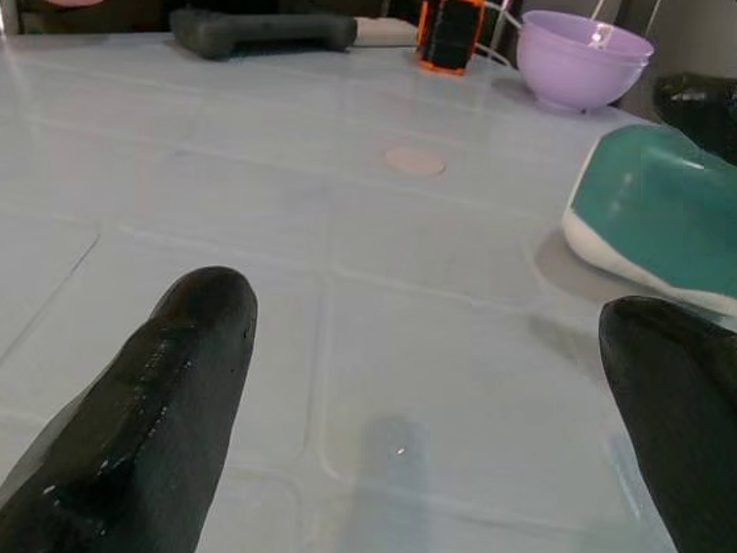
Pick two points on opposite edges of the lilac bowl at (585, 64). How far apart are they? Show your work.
Real span ≈ 13.1 cm
Endpoints: (518, 52), (640, 75)
Span in the image = √((640 - 518)² + (75 - 52)²) = 124 px
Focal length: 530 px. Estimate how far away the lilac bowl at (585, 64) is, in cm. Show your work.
Distance from the camera = focal length × real span / span in the image = 530 × 13.1 / 124 = 56.0 cm
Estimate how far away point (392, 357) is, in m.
0.215
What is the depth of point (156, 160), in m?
0.325
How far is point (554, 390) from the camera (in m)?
0.215
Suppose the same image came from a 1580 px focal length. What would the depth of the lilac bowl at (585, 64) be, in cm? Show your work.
Distance from the camera = focal length × real span / span in the image = 1580 × 13.1 / 124 = 166.9 cm
